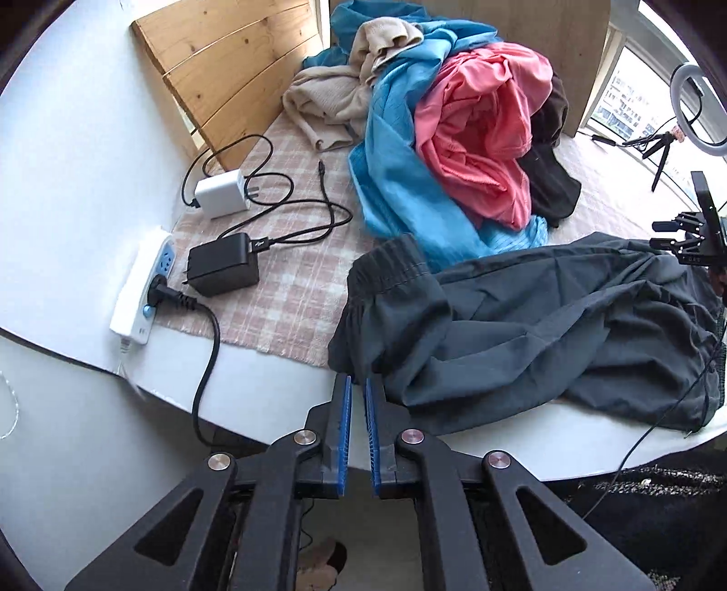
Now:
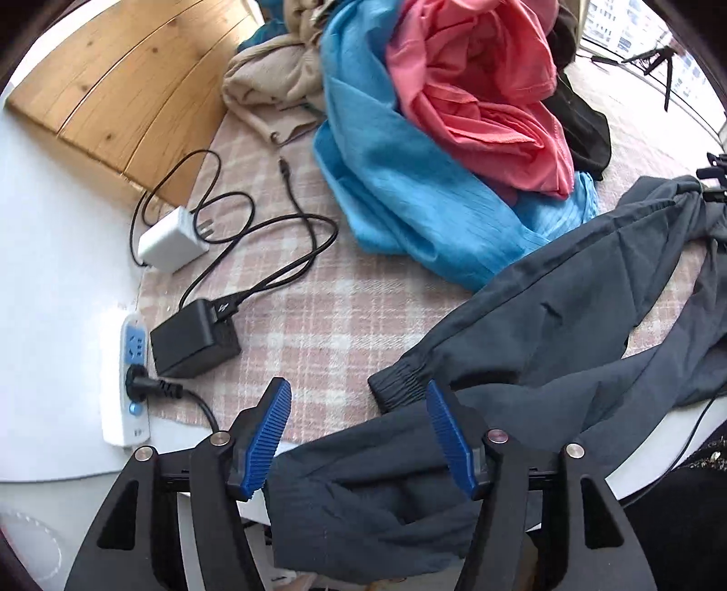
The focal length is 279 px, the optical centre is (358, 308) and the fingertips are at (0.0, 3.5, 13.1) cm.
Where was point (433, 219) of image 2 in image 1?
[418, 219]
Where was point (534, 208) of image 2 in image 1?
[492, 231]
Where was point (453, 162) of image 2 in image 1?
[439, 188]
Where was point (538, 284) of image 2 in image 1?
[482, 277]
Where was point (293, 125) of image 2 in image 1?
[334, 139]
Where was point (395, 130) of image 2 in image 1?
[407, 160]
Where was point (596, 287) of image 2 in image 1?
[531, 291]
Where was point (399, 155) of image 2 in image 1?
[406, 176]
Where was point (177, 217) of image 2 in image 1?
[236, 175]
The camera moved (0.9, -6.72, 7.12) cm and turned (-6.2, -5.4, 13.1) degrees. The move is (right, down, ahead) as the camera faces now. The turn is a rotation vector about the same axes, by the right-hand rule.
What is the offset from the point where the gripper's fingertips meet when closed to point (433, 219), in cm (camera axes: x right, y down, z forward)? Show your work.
Match in image 1: (418, 219)
Lens distortion: small
With the camera's turn undone = (418, 219) rotated by (6.2, 5.4, -13.1) degrees = (422, 167)
Disparity in y = 167 - 219 = -52 px
Pixels from centre = 167 - 308 = -141 px
Depth = (focal length * move down - pixels from centre * move ahead) / disparity = (279 * (-6.72) - (-141) * 7.12) / (-52) = (-1874.88 - (-1003.92)) / (-52) = -870.96 / (-52) = 16.7 cm
Right of the camera ≈ 4.8 cm
Down from the camera ≈ -5.7 cm
Offset = (right, down, depth) - fingertips = (4.8, -5.7, 16.7) - (0.0, 3.5, 13.1) = (4.8, -9.2, 3.6) cm
Between the fingers? no
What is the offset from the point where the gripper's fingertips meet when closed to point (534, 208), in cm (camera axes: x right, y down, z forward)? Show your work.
Match in image 1: (492, 231)
Lens distortion: noticeable, but triangulation still works here
With the camera's turn undone = (492, 231) rotated by (6.2, 5.4, -13.1) degrees = (506, 158)
Disparity in y = 158 - 208 = -50 px
Pixels from centre = 158 - 308 = -150 px
Depth = (focal length * move down - pixels from centre * move ahead) / disparity = (279 * (-6.72) - (-150) * 7.12) / (-50) = (-1874.88 - (-1068)) / (-50) = -806.88 / (-50) = 16.1 cm
Right of the camera ≈ 12.5 cm
Down from the camera ≈ -7.1 cm
Offset = (right, down, depth) - fingertips = (12.5, -7.1, 16.1) - (0.0, 3.5, 13.1) = (12.5, -10.6, 3.0) cm
Between the fingers? no
